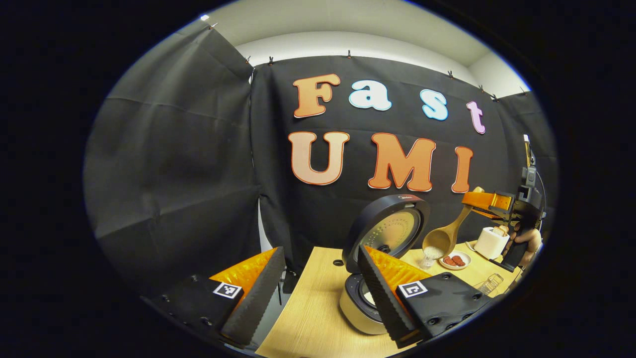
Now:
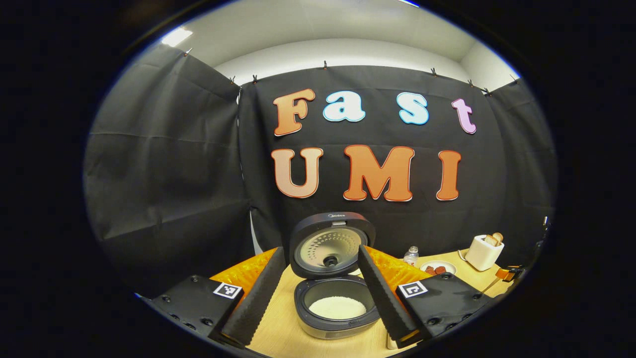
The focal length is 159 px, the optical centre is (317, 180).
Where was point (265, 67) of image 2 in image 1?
[282, 52]
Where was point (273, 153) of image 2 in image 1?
[291, 136]
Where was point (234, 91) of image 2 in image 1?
[248, 71]
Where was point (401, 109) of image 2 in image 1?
[424, 104]
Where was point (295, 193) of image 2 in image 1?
[315, 179]
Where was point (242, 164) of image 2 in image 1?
[252, 147]
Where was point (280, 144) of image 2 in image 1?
[299, 127]
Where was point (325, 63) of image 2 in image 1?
[348, 52]
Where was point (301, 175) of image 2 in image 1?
[322, 161]
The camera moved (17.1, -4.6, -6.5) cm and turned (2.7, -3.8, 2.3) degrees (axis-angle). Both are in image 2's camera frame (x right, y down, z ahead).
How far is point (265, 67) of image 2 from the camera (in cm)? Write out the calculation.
In image 1: (282, 52)
Lens distortion: too large to triangulate
Estimated depth ≈ 94.0 cm
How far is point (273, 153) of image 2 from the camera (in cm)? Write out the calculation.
In image 1: (291, 136)
Lens distortion: too large to triangulate
Estimated depth ≈ 94.2 cm
